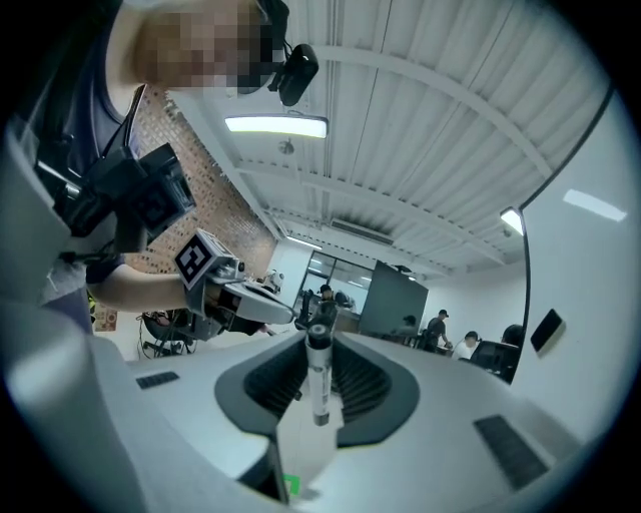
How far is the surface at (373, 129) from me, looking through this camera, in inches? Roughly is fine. I'd say 53 in.
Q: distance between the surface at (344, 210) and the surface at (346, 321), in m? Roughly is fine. Estimated: 2.21 m.
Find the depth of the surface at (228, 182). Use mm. 2438 mm from the camera.
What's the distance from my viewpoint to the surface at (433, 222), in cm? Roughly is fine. The surface at (433, 222) sits about 220 cm away.
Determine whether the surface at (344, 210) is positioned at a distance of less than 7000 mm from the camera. Yep
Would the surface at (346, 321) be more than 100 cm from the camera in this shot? Yep
